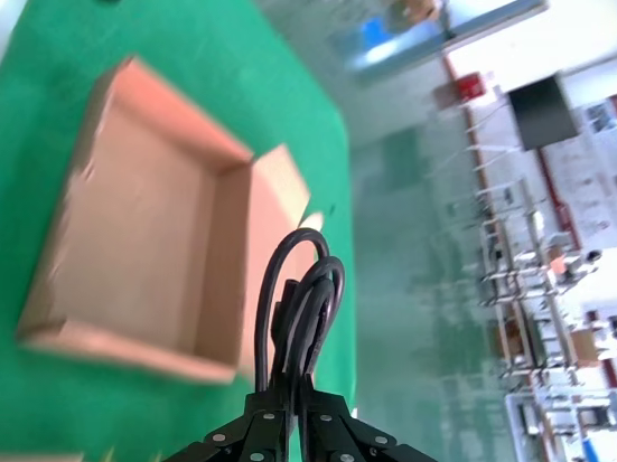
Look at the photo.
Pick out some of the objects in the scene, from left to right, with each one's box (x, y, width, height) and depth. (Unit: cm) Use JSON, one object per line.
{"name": "open cardboard box", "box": [19, 59, 290, 324], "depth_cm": 43.3}
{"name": "red box", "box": [456, 73, 30, 29], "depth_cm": 581.5}
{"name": "metal rack", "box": [477, 179, 100, 198], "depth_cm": 440.4}
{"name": "black monitor", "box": [507, 76, 72, 74], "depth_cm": 492.0}

